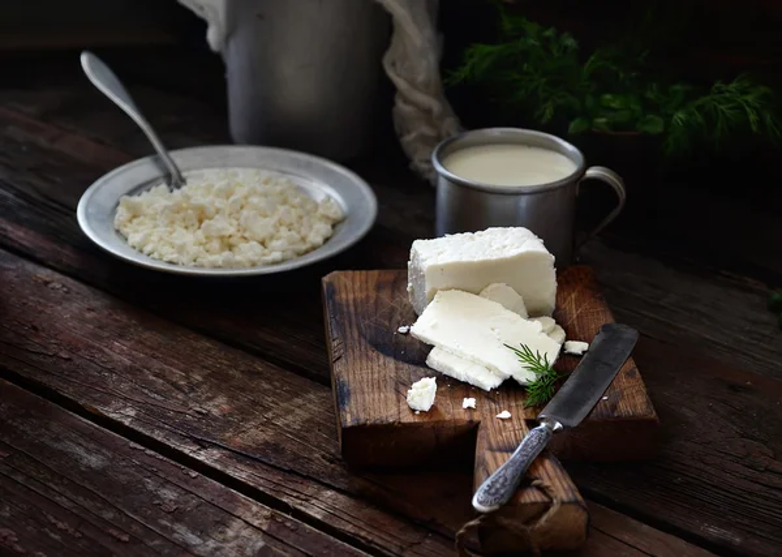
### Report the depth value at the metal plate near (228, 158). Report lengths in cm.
~128 centimetres

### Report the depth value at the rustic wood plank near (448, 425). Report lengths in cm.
~95 centimetres

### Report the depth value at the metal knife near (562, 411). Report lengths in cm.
~94 centimetres

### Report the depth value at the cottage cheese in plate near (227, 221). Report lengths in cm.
~115 centimetres

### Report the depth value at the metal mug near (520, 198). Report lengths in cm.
~109 centimetres

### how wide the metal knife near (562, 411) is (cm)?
~2 centimetres

